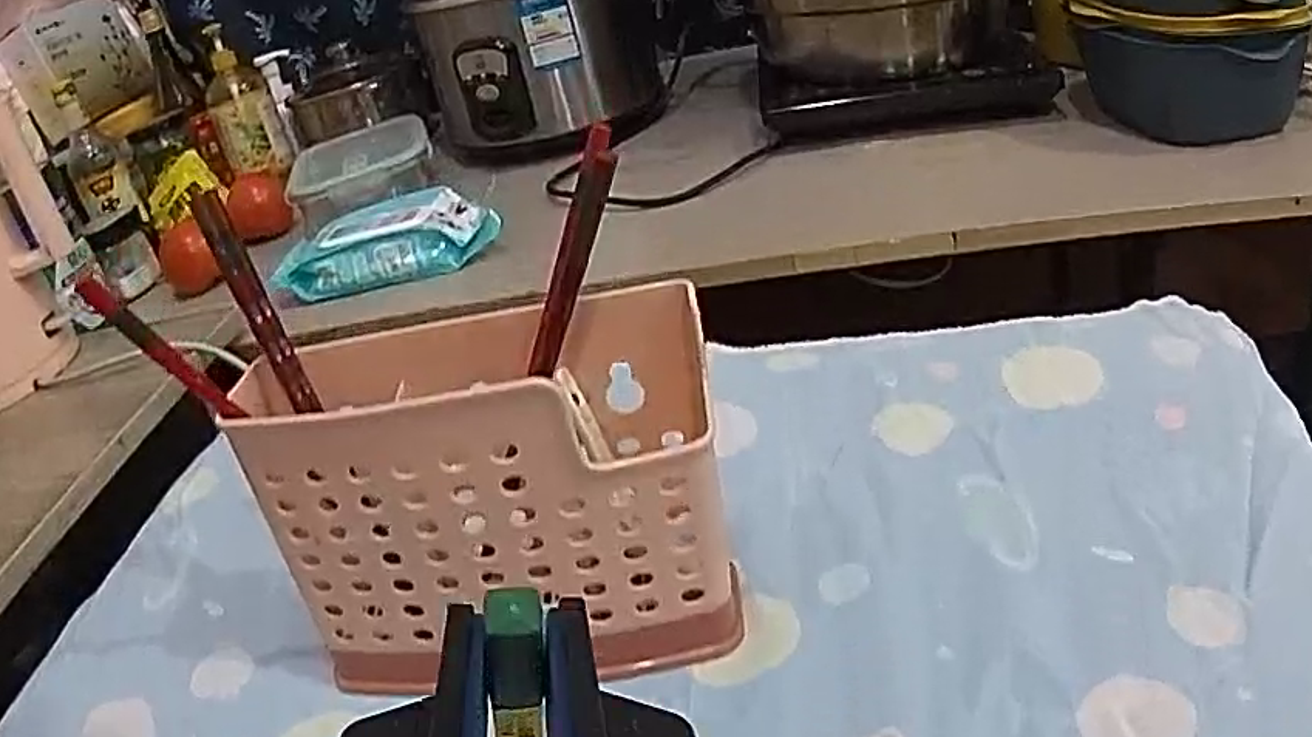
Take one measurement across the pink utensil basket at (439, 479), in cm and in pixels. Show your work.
Physical size: about 17.8 cm
Opposite edges: (279, 543), (716, 465)
Apparent size = sqrt((716 - 279)^2 + (543 - 465)^2) = 444 px
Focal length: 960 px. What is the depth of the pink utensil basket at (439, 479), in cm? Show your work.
Depth = focal length * physical size / apparent size = 960 * 17.8 / 444 = 38.5 cm
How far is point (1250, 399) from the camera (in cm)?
40.7
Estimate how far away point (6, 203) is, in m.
0.741
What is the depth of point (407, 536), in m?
0.368
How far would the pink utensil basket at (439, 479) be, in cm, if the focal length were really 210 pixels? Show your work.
Depth = focal length * physical size / apparent size = 210 * 17.8 / 444 = 8.4 cm
